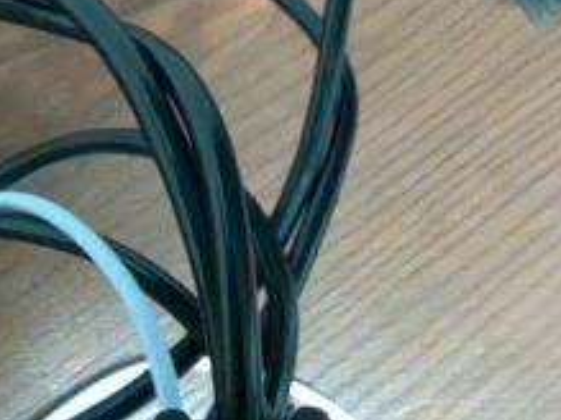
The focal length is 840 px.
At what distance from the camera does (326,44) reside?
206mm

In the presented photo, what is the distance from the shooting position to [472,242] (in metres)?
0.218

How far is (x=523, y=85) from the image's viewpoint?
0.227m

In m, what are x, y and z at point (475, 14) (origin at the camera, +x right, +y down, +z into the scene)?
(0.052, -0.053, 0.224)

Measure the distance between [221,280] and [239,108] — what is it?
0.114 metres

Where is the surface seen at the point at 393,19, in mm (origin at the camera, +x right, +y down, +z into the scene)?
(29, -50, 216)

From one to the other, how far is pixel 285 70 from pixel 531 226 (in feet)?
0.256

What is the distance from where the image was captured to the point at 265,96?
203 millimetres

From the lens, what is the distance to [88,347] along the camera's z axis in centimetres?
18.5

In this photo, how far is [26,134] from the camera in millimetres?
184

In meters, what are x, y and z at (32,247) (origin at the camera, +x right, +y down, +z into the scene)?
(-0.055, 0.008, 0.183)

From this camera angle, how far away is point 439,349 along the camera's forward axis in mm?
212

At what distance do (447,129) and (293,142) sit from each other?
0.043 m

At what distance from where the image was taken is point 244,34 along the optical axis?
0.203 metres

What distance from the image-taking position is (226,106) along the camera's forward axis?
0.200 m
